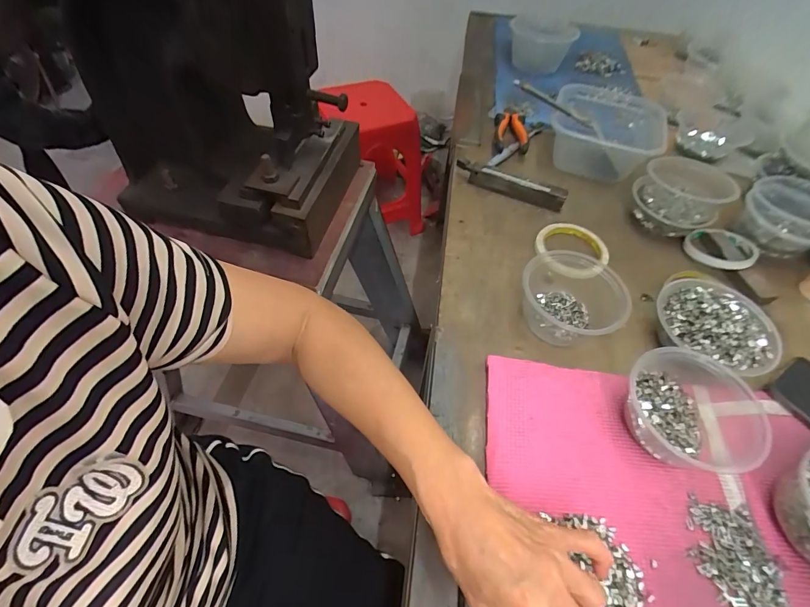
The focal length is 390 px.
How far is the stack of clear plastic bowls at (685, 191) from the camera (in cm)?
56.6
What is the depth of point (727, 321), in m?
0.415
